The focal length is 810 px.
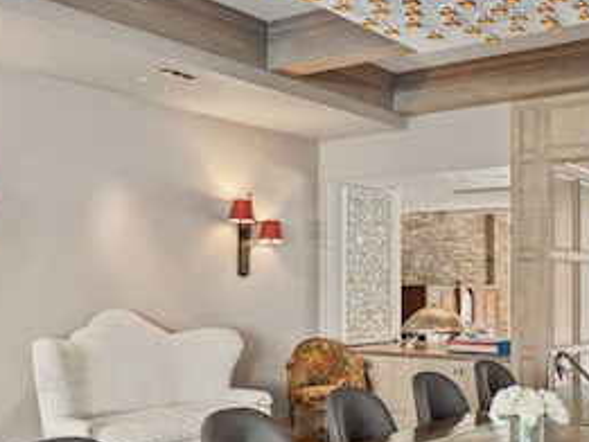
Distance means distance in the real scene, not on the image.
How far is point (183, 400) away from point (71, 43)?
2.46m

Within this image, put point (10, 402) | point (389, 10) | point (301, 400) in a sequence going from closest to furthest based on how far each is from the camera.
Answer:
point (389, 10)
point (10, 402)
point (301, 400)

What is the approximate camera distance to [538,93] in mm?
5731

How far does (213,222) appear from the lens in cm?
635

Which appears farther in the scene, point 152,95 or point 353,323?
point 353,323

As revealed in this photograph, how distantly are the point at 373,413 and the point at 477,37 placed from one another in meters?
1.75

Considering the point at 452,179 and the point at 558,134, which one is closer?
the point at 558,134

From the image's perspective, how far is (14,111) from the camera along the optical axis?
521 centimetres

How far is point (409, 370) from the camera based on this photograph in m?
6.61

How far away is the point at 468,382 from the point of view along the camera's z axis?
6197mm

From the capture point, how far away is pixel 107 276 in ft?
18.4

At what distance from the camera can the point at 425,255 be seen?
1095 cm

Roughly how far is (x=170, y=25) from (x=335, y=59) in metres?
0.99

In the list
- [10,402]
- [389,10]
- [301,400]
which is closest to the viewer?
[389,10]

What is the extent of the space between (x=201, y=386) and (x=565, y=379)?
8.93 ft

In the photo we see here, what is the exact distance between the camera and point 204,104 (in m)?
5.97

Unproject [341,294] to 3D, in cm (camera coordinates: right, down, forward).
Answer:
(43, 65, 710)

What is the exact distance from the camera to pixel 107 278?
562cm

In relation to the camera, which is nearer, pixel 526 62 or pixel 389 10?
pixel 389 10

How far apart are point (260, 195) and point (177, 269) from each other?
1.05 metres

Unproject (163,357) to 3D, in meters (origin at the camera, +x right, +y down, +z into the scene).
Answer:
(-0.88, 0.94, 5.64)

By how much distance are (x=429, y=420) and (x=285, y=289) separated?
3.21 meters

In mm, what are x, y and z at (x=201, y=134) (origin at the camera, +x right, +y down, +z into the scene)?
(-670, -641, 6312)
